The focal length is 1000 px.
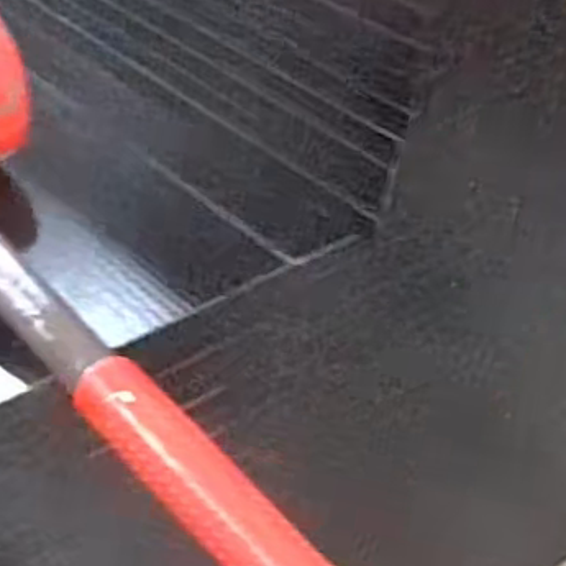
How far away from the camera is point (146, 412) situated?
317 mm

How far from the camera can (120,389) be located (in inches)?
12.62

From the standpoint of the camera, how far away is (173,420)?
0.318 m

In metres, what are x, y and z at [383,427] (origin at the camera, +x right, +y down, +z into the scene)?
(0.090, 0.133, 0.926)

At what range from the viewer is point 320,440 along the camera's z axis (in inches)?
36.17

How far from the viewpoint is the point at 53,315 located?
1.111 feet

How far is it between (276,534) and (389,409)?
2.083 feet

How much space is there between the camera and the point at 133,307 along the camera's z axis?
3.058 ft

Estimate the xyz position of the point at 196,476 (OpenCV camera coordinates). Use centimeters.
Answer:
(-2.7, 6.1, 30.8)

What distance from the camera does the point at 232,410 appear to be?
89.3cm

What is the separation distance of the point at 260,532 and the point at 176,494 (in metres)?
0.029

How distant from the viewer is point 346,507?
0.916 m

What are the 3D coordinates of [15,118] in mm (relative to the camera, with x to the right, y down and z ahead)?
(-109, -67, 407)

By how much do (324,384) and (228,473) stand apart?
0.610 metres

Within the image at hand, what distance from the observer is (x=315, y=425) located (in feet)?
3.011

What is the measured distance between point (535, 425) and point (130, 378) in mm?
680

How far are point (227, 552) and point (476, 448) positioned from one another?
0.663 metres
